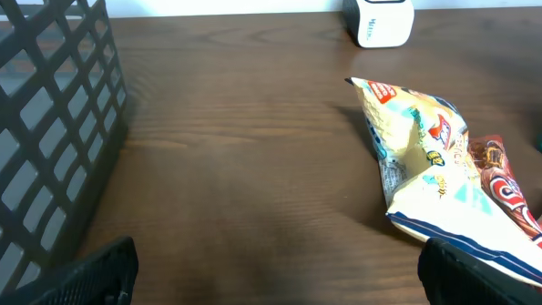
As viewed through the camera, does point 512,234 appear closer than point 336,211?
Yes

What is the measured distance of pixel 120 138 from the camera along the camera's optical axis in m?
0.300

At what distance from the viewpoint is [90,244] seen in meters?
0.235

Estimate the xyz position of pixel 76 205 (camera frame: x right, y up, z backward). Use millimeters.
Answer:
(-141, -38, -215)

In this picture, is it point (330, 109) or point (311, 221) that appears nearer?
point (311, 221)

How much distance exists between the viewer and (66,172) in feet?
0.654

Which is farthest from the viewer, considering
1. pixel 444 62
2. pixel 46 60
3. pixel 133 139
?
pixel 444 62

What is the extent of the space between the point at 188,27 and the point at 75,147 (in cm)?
36.8

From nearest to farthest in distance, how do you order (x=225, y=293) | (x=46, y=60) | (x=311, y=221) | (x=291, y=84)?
(x=46, y=60)
(x=225, y=293)
(x=311, y=221)
(x=291, y=84)

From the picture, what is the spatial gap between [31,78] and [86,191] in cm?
10.2

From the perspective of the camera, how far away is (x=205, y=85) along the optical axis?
390 millimetres

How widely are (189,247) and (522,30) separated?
676 mm

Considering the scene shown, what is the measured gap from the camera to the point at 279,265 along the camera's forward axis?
0.227m

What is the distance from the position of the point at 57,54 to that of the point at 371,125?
0.811 feet

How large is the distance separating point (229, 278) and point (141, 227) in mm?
87

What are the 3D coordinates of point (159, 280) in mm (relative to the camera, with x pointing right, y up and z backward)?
(-81, -94, -217)

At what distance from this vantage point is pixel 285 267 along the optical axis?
0.741 feet

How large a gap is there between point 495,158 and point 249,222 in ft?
0.772

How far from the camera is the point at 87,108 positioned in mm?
219

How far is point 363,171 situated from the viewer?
0.292m

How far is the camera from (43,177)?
6.82 inches

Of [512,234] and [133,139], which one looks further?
[133,139]

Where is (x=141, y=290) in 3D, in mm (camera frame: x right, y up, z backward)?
(-92, -99, -212)
